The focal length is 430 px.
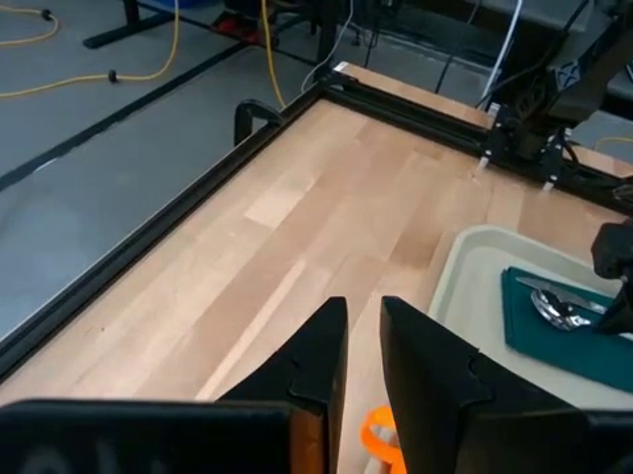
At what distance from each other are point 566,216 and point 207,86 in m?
2.29

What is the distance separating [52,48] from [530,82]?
9.350ft

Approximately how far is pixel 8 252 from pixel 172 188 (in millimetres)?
648

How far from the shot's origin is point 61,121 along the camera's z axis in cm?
207.2

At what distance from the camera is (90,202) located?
1731 millimetres

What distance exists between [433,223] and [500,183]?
0.18 metres

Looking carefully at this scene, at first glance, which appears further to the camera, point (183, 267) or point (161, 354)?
point (183, 267)

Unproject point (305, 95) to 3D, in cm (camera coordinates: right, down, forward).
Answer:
(-2.0, -25.1, 75.9)

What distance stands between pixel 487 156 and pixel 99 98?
2.21 metres

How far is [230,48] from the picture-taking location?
291.1 cm

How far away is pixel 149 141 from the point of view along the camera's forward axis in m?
2.07

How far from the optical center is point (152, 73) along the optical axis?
99.39 inches

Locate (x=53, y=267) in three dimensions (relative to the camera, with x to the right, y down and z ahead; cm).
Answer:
(-92.8, 11.0, 148.5)

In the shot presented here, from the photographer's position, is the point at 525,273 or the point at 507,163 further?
the point at 507,163

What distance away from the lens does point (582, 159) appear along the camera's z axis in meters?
0.76

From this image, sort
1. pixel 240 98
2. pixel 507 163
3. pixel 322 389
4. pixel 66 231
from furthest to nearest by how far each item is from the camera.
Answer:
pixel 240 98
pixel 66 231
pixel 507 163
pixel 322 389

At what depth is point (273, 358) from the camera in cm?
7.1

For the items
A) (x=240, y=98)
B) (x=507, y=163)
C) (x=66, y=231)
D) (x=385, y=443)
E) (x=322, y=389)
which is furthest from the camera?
(x=240, y=98)

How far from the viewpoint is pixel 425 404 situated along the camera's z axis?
0.233ft

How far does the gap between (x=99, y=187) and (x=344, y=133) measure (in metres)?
1.45

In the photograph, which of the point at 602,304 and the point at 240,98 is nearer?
the point at 602,304

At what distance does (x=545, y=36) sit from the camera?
2.773ft

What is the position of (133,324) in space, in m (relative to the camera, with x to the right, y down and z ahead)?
(-0.179, 0.086, 0.415)
